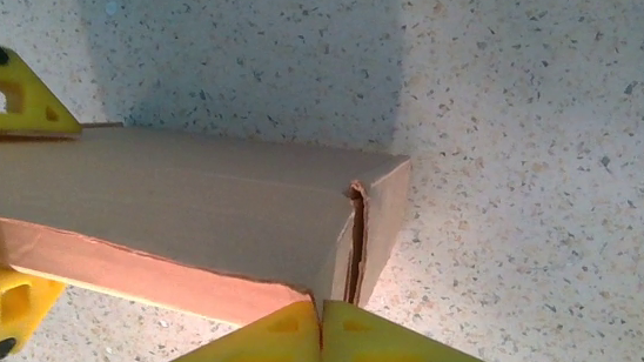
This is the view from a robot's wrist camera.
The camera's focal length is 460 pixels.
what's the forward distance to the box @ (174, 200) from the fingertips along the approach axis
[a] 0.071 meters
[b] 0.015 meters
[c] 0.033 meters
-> c
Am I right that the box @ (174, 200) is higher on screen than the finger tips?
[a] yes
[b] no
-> a
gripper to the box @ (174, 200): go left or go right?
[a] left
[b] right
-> a
